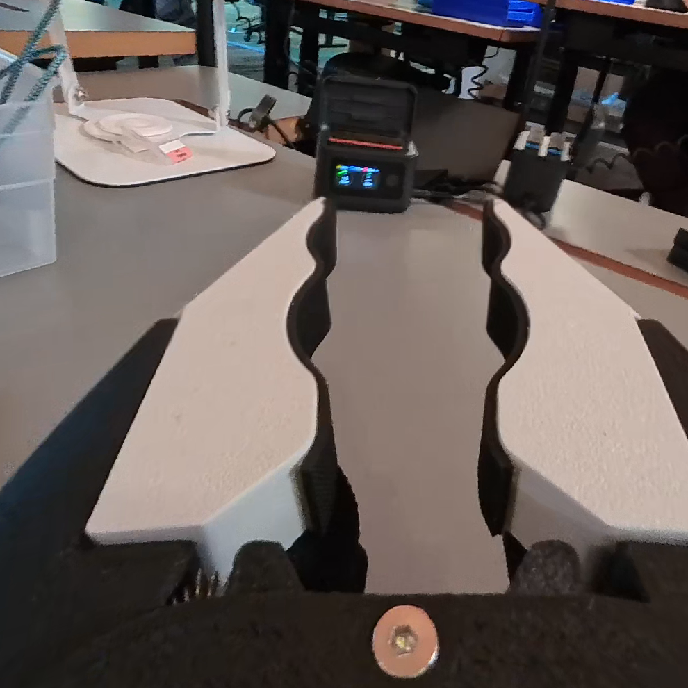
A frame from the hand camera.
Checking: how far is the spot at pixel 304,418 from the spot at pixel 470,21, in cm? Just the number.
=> 188.6
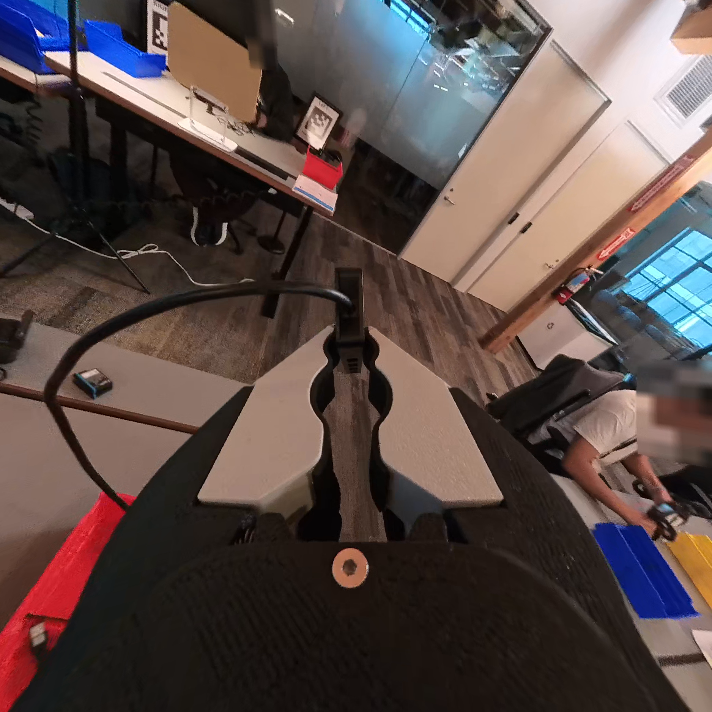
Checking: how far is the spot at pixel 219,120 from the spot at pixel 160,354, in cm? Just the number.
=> 123.6
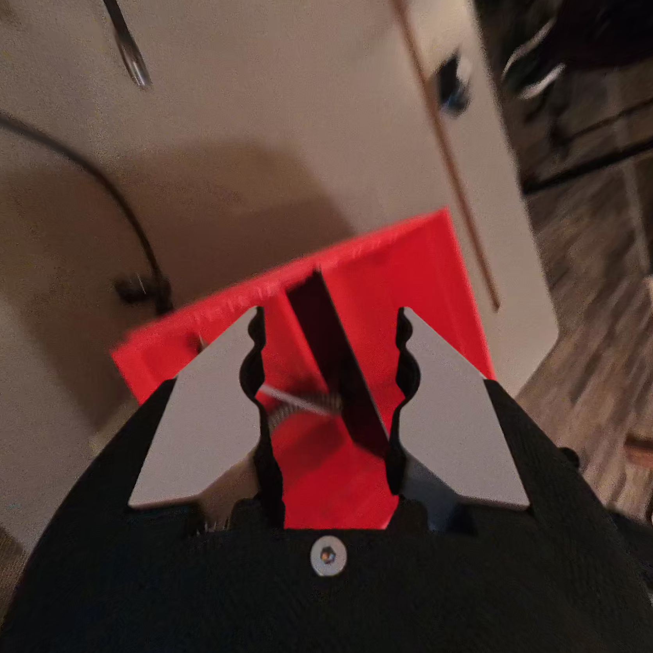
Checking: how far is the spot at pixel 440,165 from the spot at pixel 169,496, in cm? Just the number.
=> 50.6
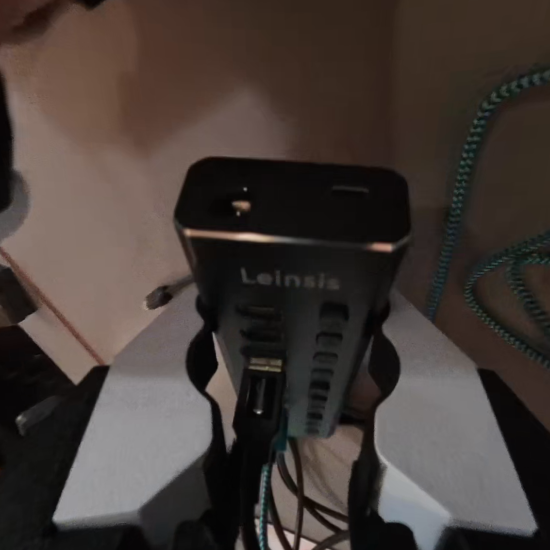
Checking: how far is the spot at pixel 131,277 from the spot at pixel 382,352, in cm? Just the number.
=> 22.3
